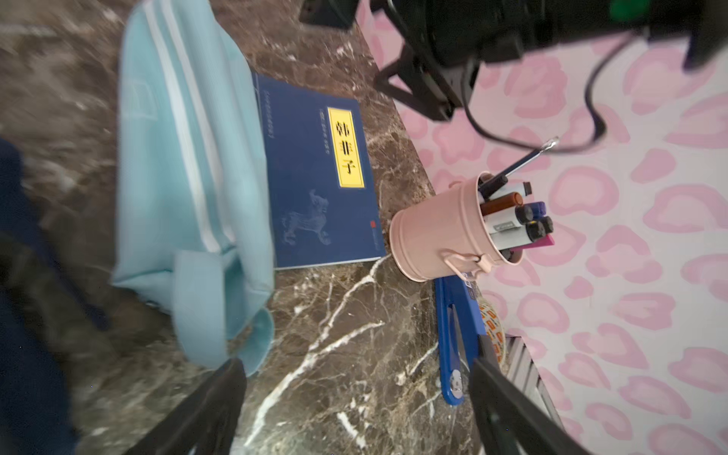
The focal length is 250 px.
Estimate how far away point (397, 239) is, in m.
0.313
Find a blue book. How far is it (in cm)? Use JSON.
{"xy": [315, 205], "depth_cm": 25.6}
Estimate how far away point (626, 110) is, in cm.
30.3
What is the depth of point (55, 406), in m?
0.128
